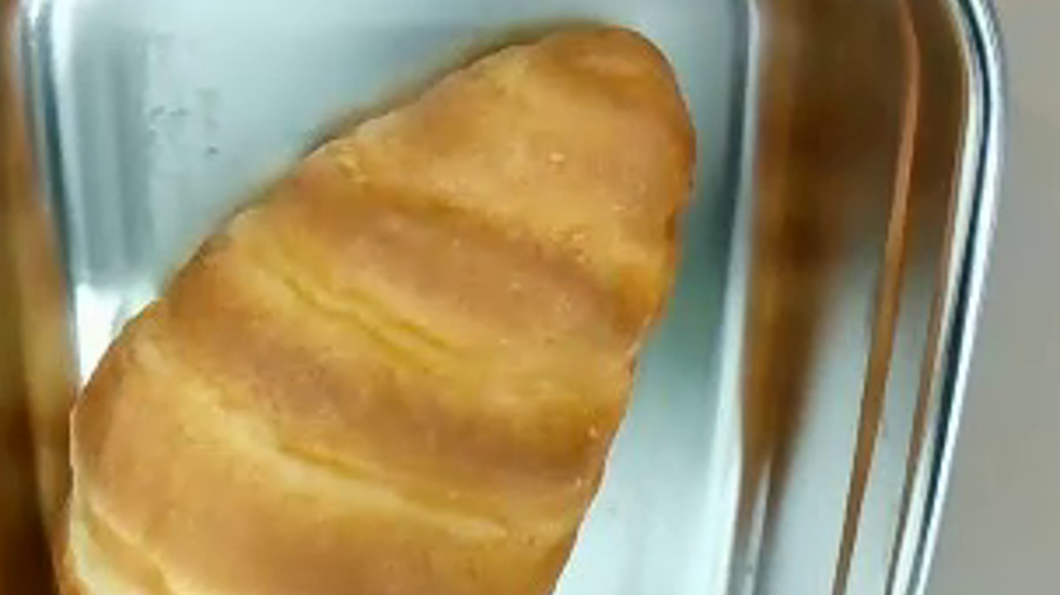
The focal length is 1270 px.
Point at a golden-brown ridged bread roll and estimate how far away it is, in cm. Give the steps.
Pixel: (376, 428)
Endpoints: (202, 245), (550, 594)
Size in the image = √((550 - 202)² + (594 - 245)²) = 493 px
True size ≈ 5.8 cm
Distance = focal length × true size / size in the image = 1270 × 5.8 / 493 = 14.9 cm
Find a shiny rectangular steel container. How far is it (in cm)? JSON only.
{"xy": [865, 183], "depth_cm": 13.8}
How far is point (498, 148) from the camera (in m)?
0.14
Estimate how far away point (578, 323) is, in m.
0.14
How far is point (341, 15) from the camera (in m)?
0.16
